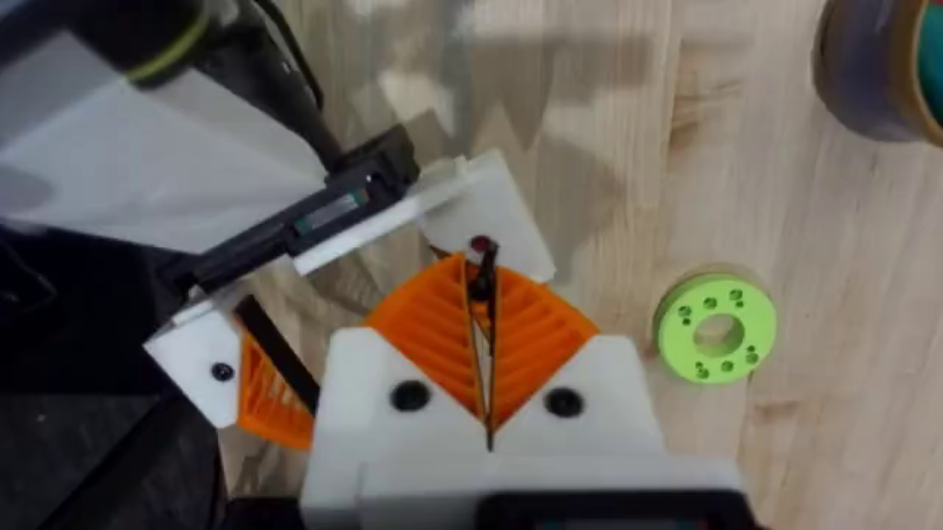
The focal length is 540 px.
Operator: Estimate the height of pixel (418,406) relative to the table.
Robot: It's 29.1cm up.
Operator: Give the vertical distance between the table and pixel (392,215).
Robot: It's 19.5cm up.
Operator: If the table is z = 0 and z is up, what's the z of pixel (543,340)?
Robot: It's 26.5cm up.
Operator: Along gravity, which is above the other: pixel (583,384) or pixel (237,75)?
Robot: Pixel (583,384) is higher.
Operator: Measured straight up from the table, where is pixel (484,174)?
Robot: It's 18.3cm up.
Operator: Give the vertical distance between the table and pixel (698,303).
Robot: Its height is 2.0cm.
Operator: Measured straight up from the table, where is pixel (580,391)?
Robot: It's 28.6cm up.
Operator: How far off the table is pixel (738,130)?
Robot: It's 0.0cm up.
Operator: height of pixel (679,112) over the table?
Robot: It's 0.0cm up.
